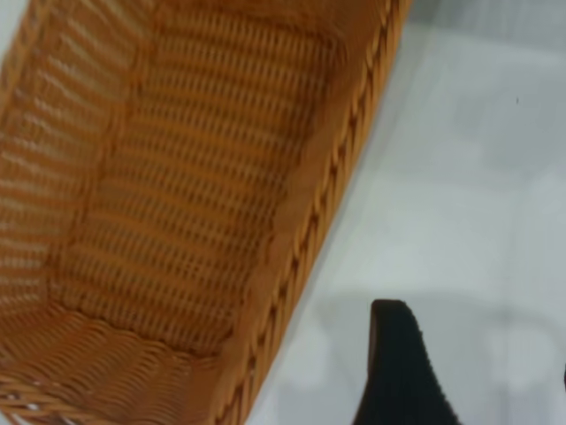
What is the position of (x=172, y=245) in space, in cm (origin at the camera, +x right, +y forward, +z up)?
(-7.3, 34.1, -1.7)

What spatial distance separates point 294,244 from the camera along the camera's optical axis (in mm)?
255

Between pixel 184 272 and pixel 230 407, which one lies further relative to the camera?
pixel 184 272

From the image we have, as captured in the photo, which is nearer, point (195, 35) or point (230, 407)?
point (230, 407)

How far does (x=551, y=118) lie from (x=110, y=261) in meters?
0.286

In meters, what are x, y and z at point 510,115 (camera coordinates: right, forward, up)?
(0.137, 0.337, 0.064)

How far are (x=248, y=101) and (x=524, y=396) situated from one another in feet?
0.791

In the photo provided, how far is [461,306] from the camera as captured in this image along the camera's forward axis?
0.323 metres

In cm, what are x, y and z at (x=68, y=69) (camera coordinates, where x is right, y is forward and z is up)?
(-12.9, 32.0, 8.8)

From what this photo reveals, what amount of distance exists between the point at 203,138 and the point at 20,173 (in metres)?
0.107

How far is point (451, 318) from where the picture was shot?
1.058ft

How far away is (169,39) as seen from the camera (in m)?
0.360

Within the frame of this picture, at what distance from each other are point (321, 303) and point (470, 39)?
7.55 inches

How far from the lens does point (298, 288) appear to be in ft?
0.837

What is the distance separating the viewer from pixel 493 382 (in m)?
0.316

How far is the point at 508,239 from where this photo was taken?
0.326m

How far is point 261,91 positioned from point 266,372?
0.591 ft

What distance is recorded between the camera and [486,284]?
323mm

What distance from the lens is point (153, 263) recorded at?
0.341 m

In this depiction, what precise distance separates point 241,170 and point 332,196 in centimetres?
9.8
